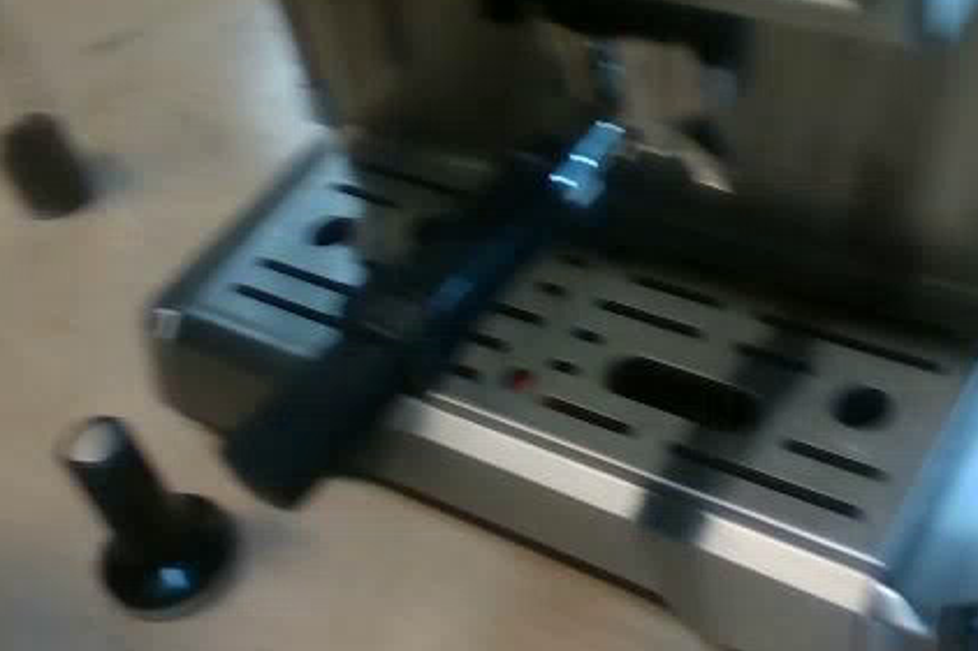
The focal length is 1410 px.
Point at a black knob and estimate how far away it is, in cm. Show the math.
Location: (172, 545)
Edges: (60, 446), (206, 592)
Size in the image = √((206 - 60)² + (592 - 446)²) = 206 px
Real size ≈ 7.3 cm
Distance = focal length · real size / size in the image = 1410 · 7.3 / 206 = 50.0 cm
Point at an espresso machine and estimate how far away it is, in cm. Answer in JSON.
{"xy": [745, 198], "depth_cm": 49.5}
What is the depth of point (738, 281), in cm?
49.3
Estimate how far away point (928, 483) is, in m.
0.42
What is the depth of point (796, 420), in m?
0.45
